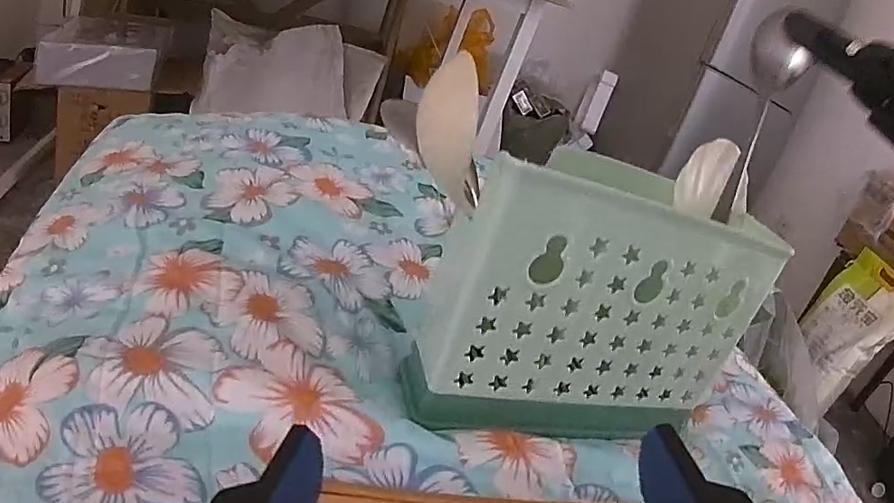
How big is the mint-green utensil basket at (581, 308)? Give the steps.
Physical size ≈ 15.6 cm
Opposite edges: (547, 433), (646, 172)
Size in pixels = √((646 - 547)² + (433 - 172)²) = 279 px
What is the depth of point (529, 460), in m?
0.267
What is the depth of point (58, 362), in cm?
19.0
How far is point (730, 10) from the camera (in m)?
1.662
